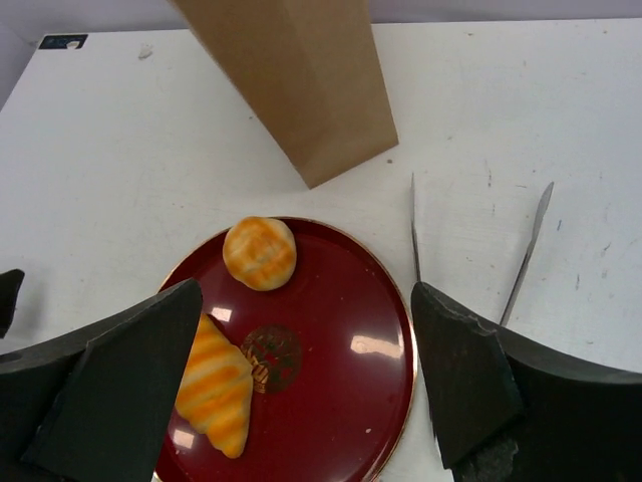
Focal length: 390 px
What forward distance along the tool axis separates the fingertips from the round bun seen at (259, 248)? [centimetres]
16.7cm ahead.

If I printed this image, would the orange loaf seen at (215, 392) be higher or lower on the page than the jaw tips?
In the image, the orange loaf seen at (215, 392) appears lower than the jaw tips.

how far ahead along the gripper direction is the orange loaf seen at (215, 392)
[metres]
0.043m along the approach axis.

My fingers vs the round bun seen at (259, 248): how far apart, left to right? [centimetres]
Probably 5.7cm to the left.

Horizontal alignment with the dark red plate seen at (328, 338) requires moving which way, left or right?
Confirmed: right.

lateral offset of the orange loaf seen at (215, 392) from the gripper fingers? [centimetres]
9.3cm to the left, more or less.

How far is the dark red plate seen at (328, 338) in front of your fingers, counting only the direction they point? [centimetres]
Looks like 9.9cm.

